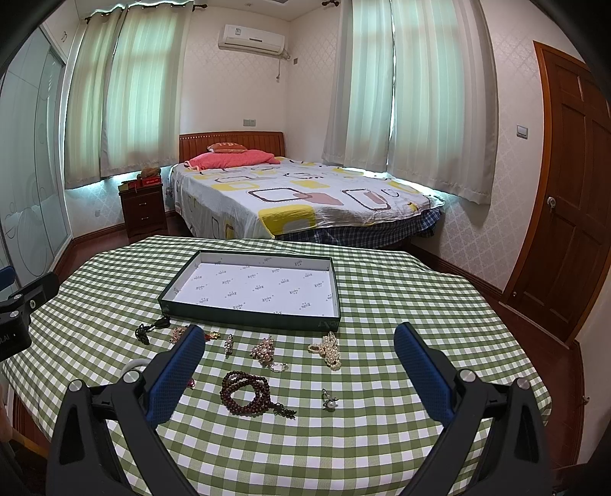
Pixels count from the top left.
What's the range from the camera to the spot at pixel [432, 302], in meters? 0.465m
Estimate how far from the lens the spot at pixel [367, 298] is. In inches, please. 18.9in
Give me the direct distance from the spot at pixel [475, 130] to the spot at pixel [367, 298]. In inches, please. 60.1in
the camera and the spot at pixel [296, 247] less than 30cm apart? no
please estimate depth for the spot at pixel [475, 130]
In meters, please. 1.037m
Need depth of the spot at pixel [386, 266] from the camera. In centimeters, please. 58.7cm
